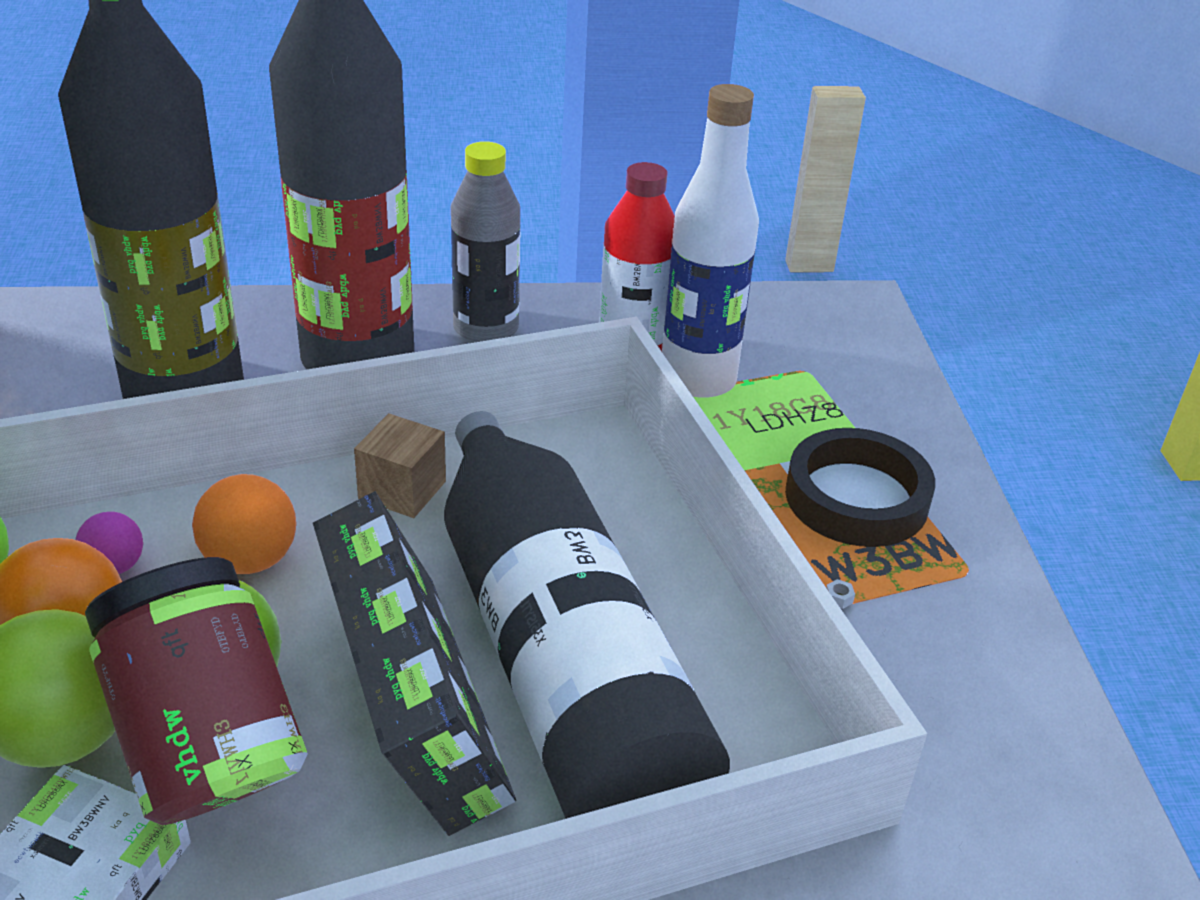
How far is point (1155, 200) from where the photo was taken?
3149mm

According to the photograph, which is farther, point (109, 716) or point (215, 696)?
point (109, 716)

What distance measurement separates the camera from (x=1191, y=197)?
3.171 metres

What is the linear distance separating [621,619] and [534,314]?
0.443 metres

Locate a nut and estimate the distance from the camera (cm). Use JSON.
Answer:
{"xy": [843, 590], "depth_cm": 85.4}

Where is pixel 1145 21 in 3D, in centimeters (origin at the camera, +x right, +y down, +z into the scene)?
(131.5, -103.3, 322.3)

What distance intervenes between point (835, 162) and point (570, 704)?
7.062ft

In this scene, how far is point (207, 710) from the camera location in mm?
617

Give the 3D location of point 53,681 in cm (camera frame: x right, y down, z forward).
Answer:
(-26.9, 11.4, 65.9)

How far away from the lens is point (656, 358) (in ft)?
3.030

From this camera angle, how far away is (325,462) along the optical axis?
931 mm

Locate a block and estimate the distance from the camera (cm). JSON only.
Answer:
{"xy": [401, 464], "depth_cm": 86.5}

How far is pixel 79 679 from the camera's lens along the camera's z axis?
66.5 centimetres

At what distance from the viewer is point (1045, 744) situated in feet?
2.525

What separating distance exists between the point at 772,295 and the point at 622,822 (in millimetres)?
611

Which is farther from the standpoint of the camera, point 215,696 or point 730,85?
point 730,85

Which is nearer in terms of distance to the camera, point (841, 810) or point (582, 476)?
point (841, 810)

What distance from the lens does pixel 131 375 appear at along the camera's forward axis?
94.5 centimetres

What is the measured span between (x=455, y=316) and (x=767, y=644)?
39.8cm
